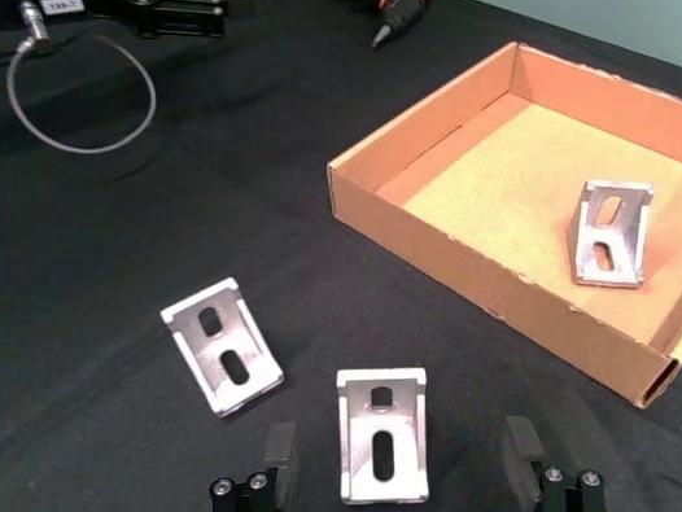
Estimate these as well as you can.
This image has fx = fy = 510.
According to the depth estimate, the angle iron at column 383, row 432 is 220 millimeters from the camera.
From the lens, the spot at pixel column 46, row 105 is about 423 millimeters away.
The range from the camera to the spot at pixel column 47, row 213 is 337 millimeters.
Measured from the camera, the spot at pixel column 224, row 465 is 221 millimeters away.
